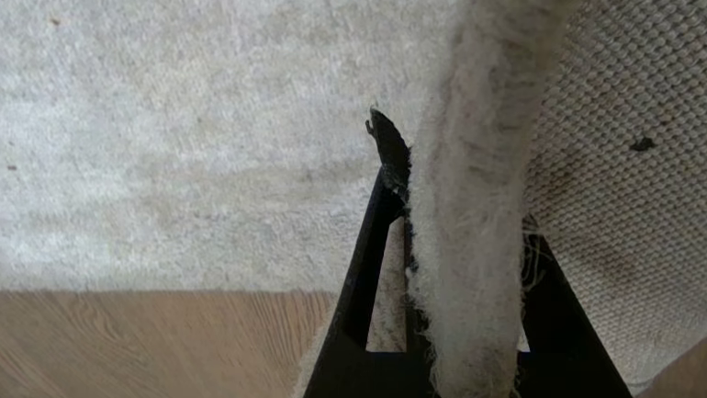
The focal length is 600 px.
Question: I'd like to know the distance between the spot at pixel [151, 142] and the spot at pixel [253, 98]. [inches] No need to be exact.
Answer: 3 in

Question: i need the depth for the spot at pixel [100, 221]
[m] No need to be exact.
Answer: The depth is 0.42 m.

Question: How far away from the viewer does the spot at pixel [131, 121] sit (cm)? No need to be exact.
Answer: It's 35 cm away.

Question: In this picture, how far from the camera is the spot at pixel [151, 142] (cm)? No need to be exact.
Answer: It's roughly 36 cm from the lens.

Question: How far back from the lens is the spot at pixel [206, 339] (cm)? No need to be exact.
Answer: 51 cm.

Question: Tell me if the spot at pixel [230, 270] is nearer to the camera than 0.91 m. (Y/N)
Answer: Y

